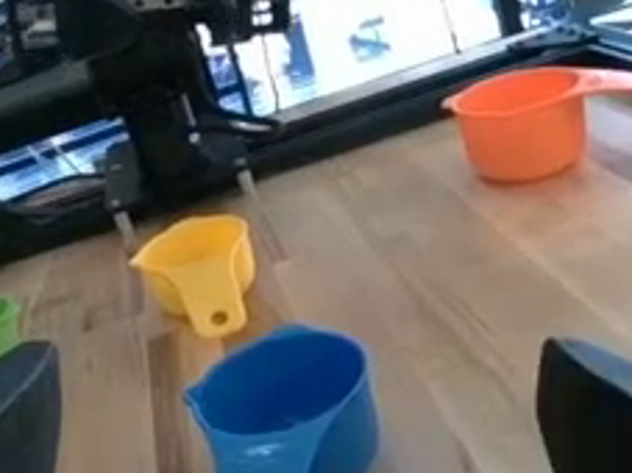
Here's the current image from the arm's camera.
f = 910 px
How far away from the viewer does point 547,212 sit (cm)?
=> About 56.6 centimetres
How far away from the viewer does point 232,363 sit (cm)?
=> About 40.5 centimetres
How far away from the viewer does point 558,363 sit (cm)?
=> About 10.6 centimetres
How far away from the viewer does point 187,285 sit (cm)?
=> About 51.1 centimetres
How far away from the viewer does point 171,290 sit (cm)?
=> About 53.4 centimetres
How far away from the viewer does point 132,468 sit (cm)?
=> About 42.6 centimetres
